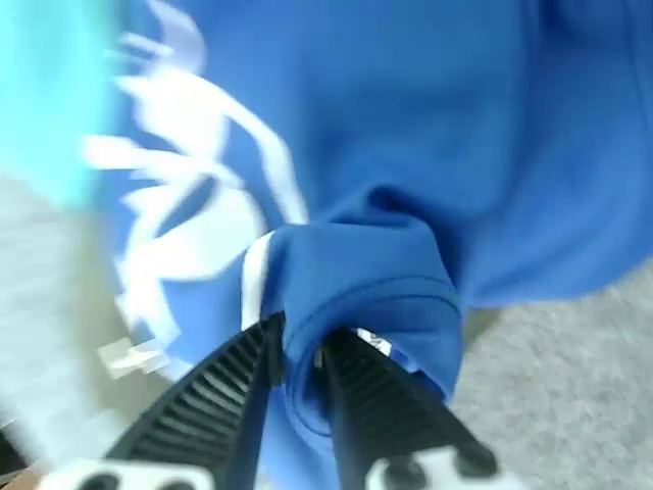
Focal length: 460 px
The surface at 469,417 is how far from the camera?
22.6 centimeters
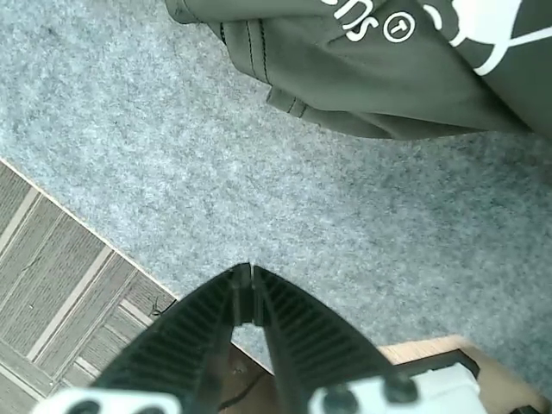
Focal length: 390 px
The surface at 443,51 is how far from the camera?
15.7 centimeters
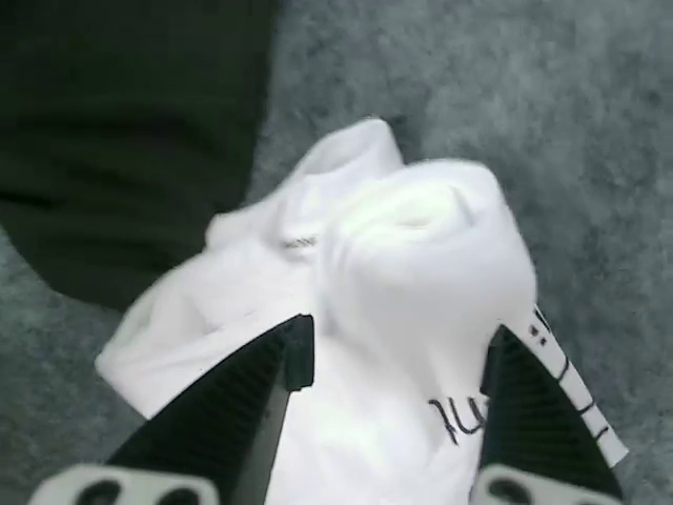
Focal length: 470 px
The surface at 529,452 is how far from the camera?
8.2 centimeters
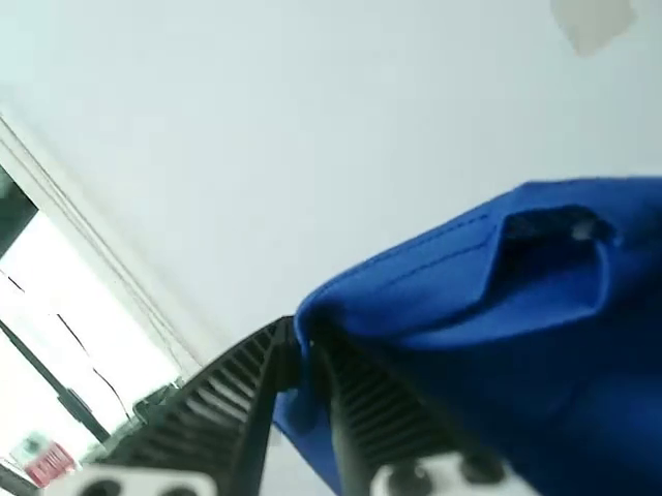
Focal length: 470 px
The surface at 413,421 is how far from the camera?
9.0 centimeters
